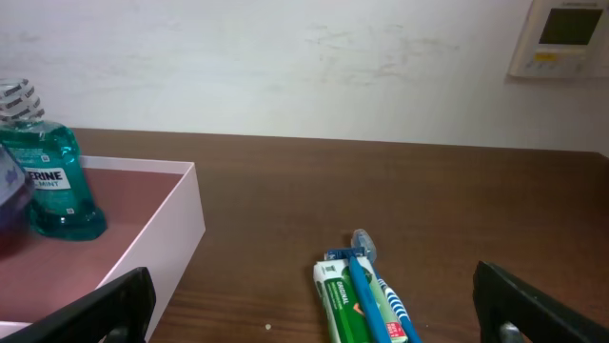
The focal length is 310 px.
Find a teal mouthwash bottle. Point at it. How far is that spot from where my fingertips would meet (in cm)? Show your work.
Where the fingertips would meet: pixel (301, 284), depth ≈ 9.5 cm
Teal mouthwash bottle: pixel (67, 217), depth ≈ 33.0 cm
Ahead = object depth - fingertip depth = 33.0 - 9.5 = 23.5 cm
Right of the fingertips ≈ -25.3 cm
Down from the fingertips ≈ 1.6 cm
Total distance = √(ahead² + right² + down²) = √(23.5² + (-25.3)² + 1.6²) = 34.6 cm
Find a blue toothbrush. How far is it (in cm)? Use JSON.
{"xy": [363, 241], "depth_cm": 32.8}
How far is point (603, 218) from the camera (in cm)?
42.1
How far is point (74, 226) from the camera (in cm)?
33.6
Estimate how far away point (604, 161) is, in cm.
57.8
